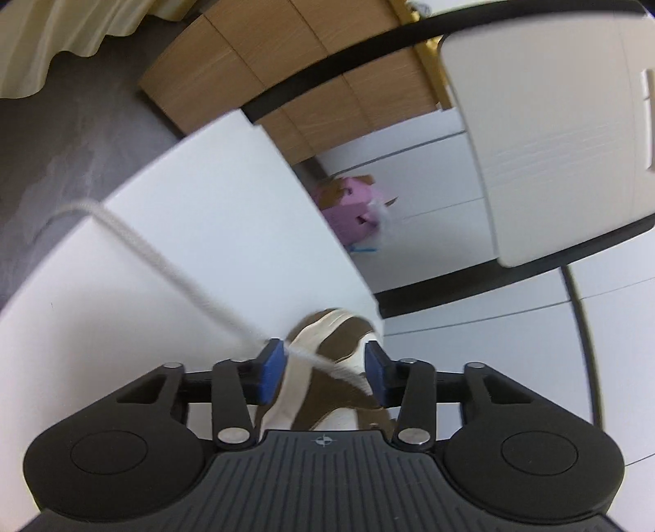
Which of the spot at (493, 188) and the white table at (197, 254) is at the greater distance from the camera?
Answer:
the spot at (493, 188)
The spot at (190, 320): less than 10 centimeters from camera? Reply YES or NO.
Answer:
NO
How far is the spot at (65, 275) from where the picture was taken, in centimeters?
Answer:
10.6 centimeters
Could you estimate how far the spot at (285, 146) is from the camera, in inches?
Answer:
24.9 inches
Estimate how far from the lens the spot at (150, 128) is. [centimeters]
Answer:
57.5 centimeters
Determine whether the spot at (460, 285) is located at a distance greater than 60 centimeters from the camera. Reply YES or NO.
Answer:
NO
